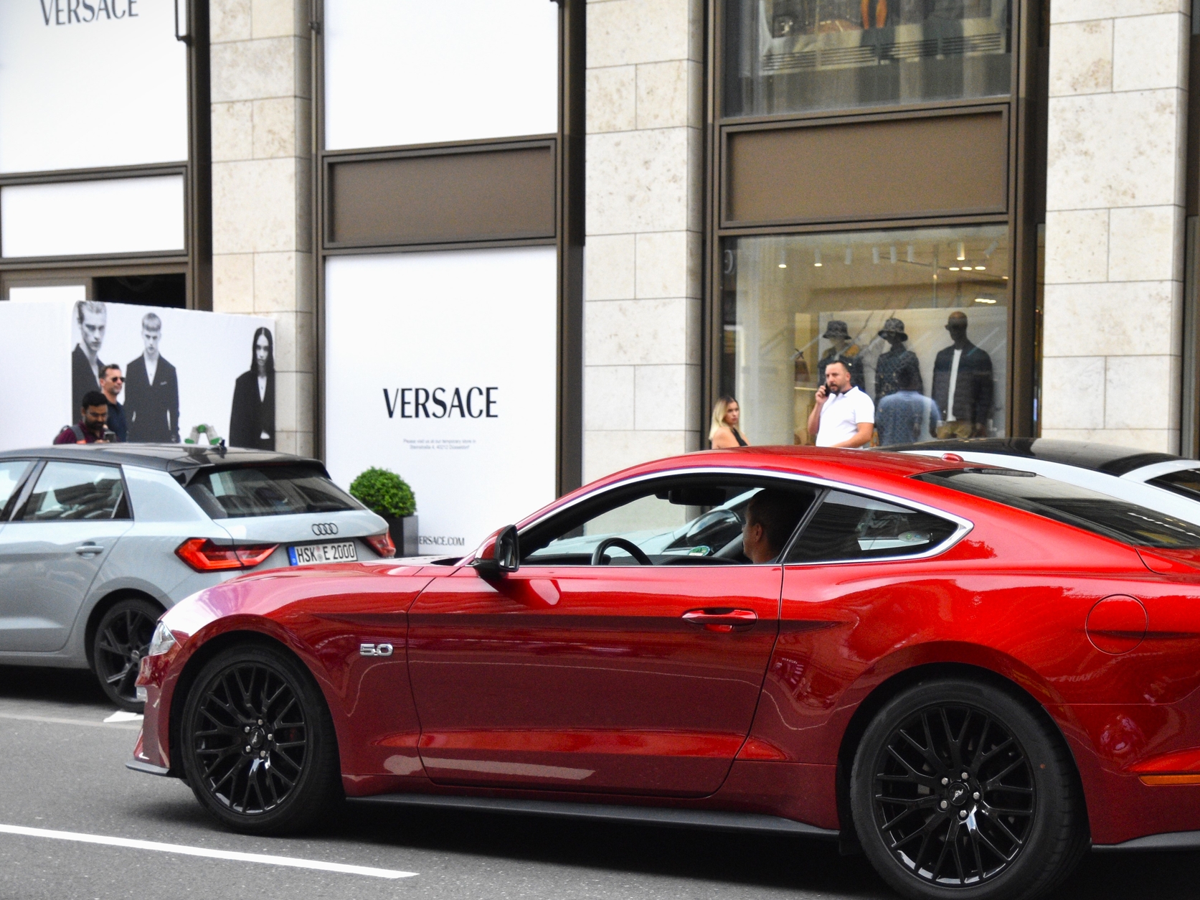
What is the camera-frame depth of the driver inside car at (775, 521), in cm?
623.8
